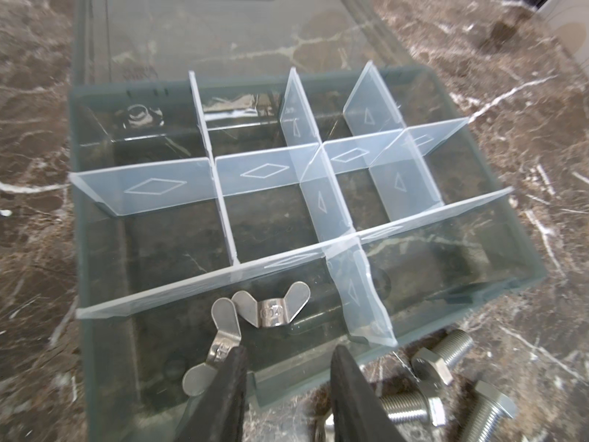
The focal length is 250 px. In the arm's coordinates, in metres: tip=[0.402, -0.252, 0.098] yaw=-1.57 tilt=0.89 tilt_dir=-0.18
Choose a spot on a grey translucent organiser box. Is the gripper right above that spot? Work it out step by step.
Grey translucent organiser box: pixel (480, 299)
Spot straight below the gripper: (262, 347)
Gap right in the picture ≈ 0.138 m
Gap up in the picture ≈ 0.028 m
Picture right, in the arm's axes = (cos(yaw), sin(yaw)) = (cos(-1.57), sin(-1.57)) = (0.001, -1.000)
Picture up, in the arm's axes = (-sin(yaw), cos(yaw)) = (1.000, 0.001)
Move = gap right × picture right + gap up × picture up = 0.138 × (0.001, -1.000) + 0.028 × (1.000, 0.001) = (0.028, -0.138) m
Target = tip + move = (0.402, -0.252) + (0.028, -0.138) = (0.430, -0.390) m
Distance to move = √(0.028² + (-0.138)²) = 0.141 m
Lined up (within 0.02 m)? 0.141 ≥ 0.02, so no
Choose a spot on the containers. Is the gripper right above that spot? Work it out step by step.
Containers: pixel (174, 244)
Spot straight below the gripper: (262, 347)
Gap right in the picture ≈ -0.067 m
Gap up in the picture ≈ 0.065 m
Picture right, in the arm's axes = (cos(yaw), sin(yaw)) = (cos(-1.57), sin(-1.57)) = (0.001, -1.000)
Picture up, in the arm's axes = (-sin(yaw), cos(yaw)) = (1.000, 0.001)
Move = gap right × picture right + gap up × picture up = -0.067 × (0.001, -1.000) + 0.065 × (1.000, 0.001) = (0.065, 0.067) m
Target = tip + move = (0.402, -0.252) + (0.065, 0.067) = (0.467, -0.185) m
Distance to move = √(0.065² + 0.067²) = 0.093 m
Lined up (within 0.02 m)? 0.093 ≥ 0.02, so no
